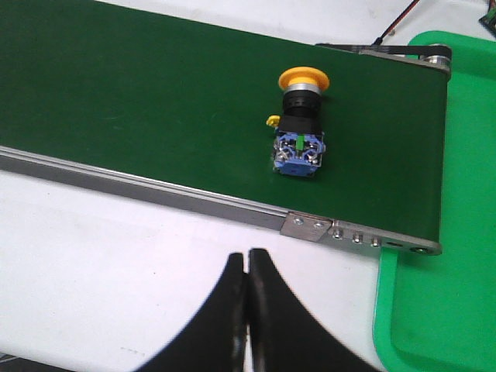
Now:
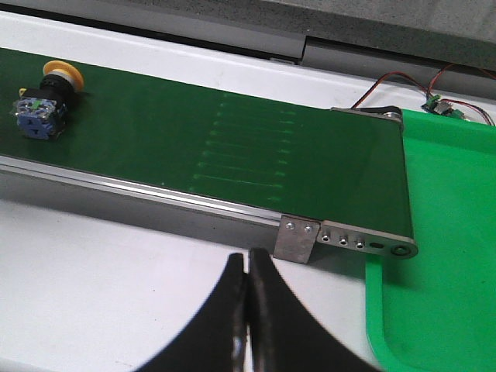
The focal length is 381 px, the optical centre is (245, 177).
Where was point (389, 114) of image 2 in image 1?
[435, 58]
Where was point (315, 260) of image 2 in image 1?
[325, 240]
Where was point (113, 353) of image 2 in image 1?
[118, 339]
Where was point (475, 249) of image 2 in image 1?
out of view
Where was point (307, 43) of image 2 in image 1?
out of view
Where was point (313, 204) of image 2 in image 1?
[326, 198]
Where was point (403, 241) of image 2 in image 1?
[425, 245]
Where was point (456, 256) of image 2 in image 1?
[486, 231]
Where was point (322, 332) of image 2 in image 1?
on the gripper
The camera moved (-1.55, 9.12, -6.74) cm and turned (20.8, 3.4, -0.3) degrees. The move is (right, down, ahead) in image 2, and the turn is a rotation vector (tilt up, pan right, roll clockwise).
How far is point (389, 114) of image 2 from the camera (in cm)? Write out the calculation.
Same point in image 1: (435, 58)
Lens distortion: small
Corrected for the turn = (435, 58) rotated by (-20.8, -3.4, 0.3) degrees = (400, 202)
Parallax in y = 202 - 114 = 88 px
Pixels from centre = 202 - 177 = 25 px
Depth = (focal length * move down - pixels from centre * move ahead) / parallax = (381 * 9.12 - 25 * (-6.74)) / 88 = (3474.72 - (-168.5)) / 88 = 3643.22 / 88 = 41.4 cm
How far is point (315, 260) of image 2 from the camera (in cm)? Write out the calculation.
Same point in image 1: (325, 240)
Lens distortion: small
Corrected for the turn = (325, 240) rotated by (-20.8, -3.4, 0.3) degrees = (310, 397)
Parallax in y = 397 - 260 = 137 px
Pixels from centre = 397 - 177 = 220 px
Depth = (focal length * move down - pixels from centre * move ahead) / parallax = (381 * 9.12 - 220 * (-6.74)) / 137 = (3474.72 - (-1482.8)) / 137 = 4957.52 / 137 = 36.2 cm
